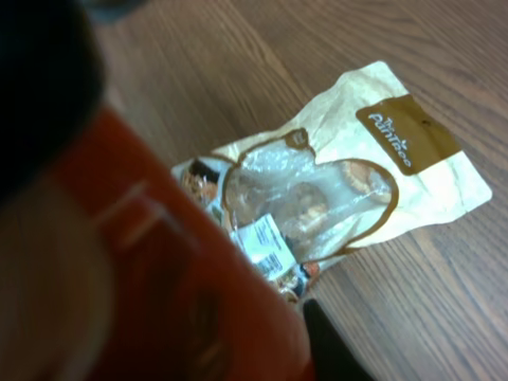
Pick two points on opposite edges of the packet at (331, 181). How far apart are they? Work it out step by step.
Physical size ~ 12.9 cm
Opposite edges: (296, 117), (366, 245)
Size in the image = sqrt((366 - 296)**2 + (245 - 117)**2) = 146 px
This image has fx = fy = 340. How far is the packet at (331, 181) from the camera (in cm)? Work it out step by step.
Distance = focal length * physical size / size in the image = 340 * 12.9 / 146 = 30.0 cm
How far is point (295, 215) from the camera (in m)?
0.271
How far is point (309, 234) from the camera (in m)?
0.265
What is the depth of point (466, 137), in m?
0.285
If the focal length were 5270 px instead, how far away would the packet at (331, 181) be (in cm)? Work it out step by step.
Distance = focal length * physical size / size in the image = 5270 * 12.9 / 146 = 465.6 cm
